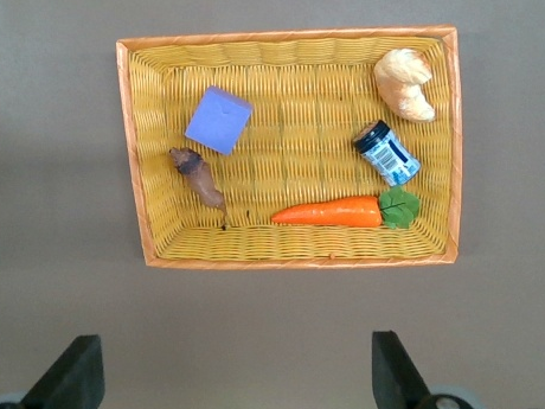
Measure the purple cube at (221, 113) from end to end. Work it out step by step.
Real size ≈ 6.6 cm
Opposite edges: (206, 145), (231, 95)
Size in the image = √((231 - 206)² + (145 - 95)²) = 56 px
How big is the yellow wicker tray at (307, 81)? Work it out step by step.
Real size ≈ 39.5 cm
Opposite edges: (129, 156), (461, 143)
Size in the image = √((461 - 129)² + (156 - 143)²) = 332 px
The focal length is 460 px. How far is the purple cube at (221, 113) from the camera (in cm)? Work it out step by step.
Distance from the camera = focal length · real size / size in the image = 460 · 6.6 / 56 = 54.2 cm
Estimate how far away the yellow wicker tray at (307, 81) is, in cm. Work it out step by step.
Distance from the camera = focal length · real size / size in the image = 460 · 39.5 / 332 = 54.7 cm
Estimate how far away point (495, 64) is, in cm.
57.6
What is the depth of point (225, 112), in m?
0.542
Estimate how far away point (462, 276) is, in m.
0.632
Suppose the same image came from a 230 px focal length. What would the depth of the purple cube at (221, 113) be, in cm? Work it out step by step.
Distance from the camera = focal length · real size / size in the image = 230 · 6.6 / 56 = 27.1 cm
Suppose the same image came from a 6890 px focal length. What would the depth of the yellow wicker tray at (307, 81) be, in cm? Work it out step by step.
Distance from the camera = focal length · real size / size in the image = 6890 · 39.5 / 332 = 819.7 cm
